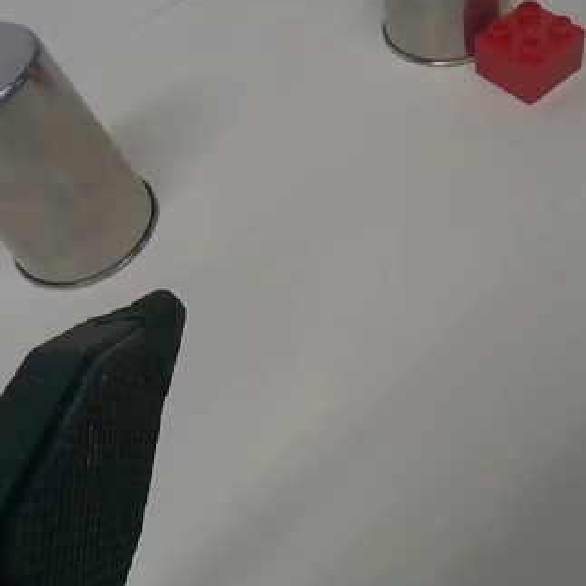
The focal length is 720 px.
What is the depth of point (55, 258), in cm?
26.0
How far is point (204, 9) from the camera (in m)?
0.363
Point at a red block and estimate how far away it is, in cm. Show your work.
Position in the image: (530, 51)
Endpoints: (489, 26), (570, 74)
Size in pixels = sqrt((570 - 489)**2 + (74 - 26)**2) = 94 px
True size ~ 3.8 cm
Depth = focal length * true size / size in pixels = 720 * 3.8 / 94 = 29.1 cm
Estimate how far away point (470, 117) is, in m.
0.288
